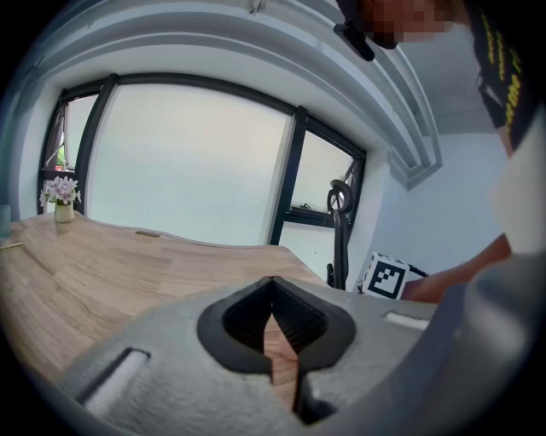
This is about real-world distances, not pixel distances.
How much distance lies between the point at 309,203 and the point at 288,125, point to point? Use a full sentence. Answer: The distance separating the point at 309,203 and the point at 288,125 is roughly 71.9cm.
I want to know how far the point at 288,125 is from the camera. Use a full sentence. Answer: The point at 288,125 is at a depth of 94.0cm.
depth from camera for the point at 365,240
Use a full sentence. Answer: The z-distance from the camera to the point at 365,240 is 114.3cm.
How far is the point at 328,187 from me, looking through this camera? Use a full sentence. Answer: The depth at the point at 328,187 is 125.3cm.
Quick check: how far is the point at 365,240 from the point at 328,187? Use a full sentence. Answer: The segment joining the point at 365,240 and the point at 328,187 has a length of 67.7cm.
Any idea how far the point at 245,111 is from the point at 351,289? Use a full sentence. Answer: A string stretched from the point at 245,111 to the point at 351,289 would measure 197.4cm.
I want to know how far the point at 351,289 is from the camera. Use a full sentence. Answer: The point at 351,289 has a depth from the camera of 118.0cm.
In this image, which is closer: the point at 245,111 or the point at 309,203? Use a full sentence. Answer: Of the point at 245,111 and the point at 309,203, the shallower in depth is the point at 245,111.
